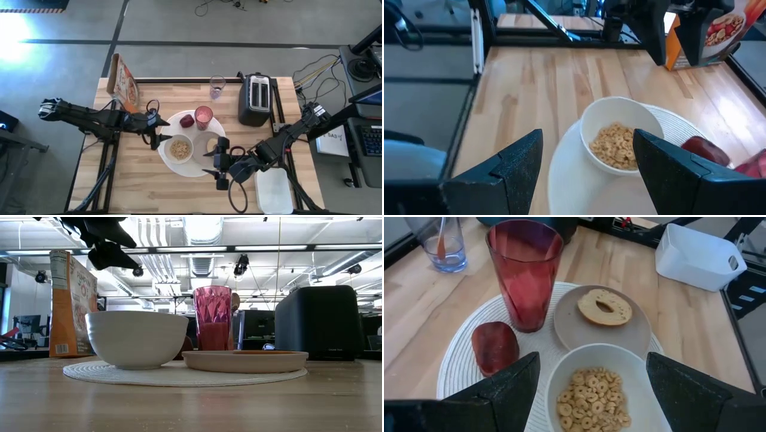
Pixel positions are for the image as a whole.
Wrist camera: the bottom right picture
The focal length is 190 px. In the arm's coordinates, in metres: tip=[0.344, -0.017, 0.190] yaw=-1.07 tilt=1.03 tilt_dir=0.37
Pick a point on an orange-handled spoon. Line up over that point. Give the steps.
Orange-handled spoon: at (441, 241)
Spot straight below the gripper: (557, 423)
Offset right in the picture ≈ -0.229 m
Offset up in the picture ≈ 0.273 m
Picture right, in the arm's axes = (cos(yaw), sin(yaw)) = (cos(-1.07), sin(-1.07)) = (0.480, -0.877)
Picture up, in the arm's axes = (-sin(yaw), cos(yaw)) = (0.877, 0.480)
Move = offset right × picture right + offset up × picture up = -0.229 × (0.480, -0.877) + 0.273 × (0.877, 0.480) = (0.130, 0.332) m
New position = tip + move = (0.344, -0.017) + (0.130, 0.332) = (0.474, 0.315) m
Length of the move = √(0.130² + 0.332²) = 0.357 m
Lined up before moving (within 0.02 m)? 0.357 ≥ 0.02, so no
